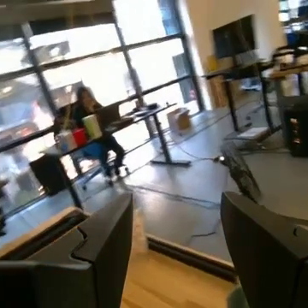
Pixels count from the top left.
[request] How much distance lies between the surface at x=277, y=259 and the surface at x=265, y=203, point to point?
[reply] I get 236cm.
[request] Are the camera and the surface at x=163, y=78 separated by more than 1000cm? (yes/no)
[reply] no
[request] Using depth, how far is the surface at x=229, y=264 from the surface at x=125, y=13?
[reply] The distance is about 483cm.
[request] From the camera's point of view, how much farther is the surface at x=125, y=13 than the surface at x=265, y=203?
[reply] The surface at x=125, y=13 is 236cm farther back.
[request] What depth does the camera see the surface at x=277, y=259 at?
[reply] It's about 7cm away.
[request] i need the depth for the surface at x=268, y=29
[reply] Roughly 434cm.
